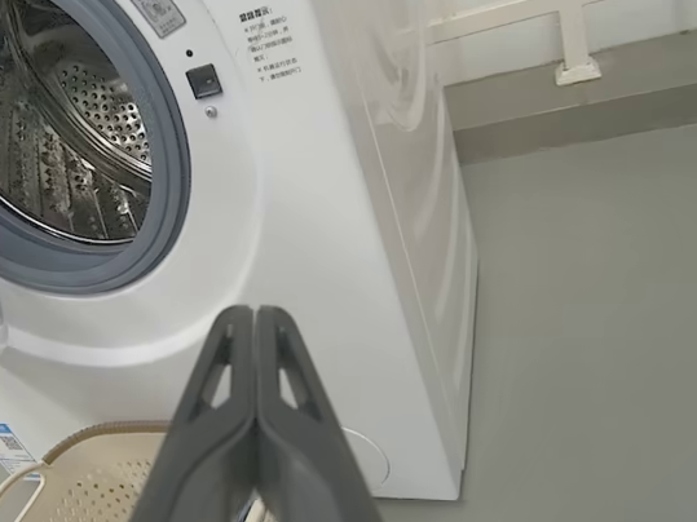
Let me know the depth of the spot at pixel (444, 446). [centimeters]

56.7 cm from the camera.

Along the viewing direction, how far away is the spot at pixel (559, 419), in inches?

Its depth is about 27.0 in.

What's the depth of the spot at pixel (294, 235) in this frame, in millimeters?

It's roughly 470 mm from the lens.

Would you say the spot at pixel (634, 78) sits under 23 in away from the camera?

no

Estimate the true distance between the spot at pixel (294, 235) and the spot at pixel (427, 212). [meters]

Straight line: 0.170 m.

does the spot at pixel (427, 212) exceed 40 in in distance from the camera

no

